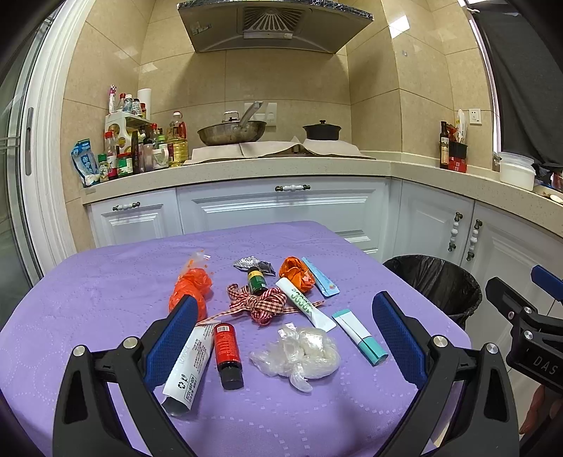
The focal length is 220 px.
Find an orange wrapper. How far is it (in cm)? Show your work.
Pixel: (296, 274)
Edges: (282, 263), (314, 285)
Apparent span = sqrt((314 - 282)**2 + (285 - 263)**2) = 39 px
True span ~ 5.6 cm
Distance = focal length * true span / apparent span = 220 * 5.6 / 39 = 31.6 cm
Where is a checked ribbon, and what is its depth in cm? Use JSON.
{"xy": [262, 304], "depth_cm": 23.0}
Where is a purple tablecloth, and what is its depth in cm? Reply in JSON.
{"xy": [106, 281], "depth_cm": 29.7}
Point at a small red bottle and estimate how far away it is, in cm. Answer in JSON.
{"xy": [227, 352], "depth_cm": 17.4}
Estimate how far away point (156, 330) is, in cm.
7.6
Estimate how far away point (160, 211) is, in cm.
64.4
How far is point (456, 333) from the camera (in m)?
0.18
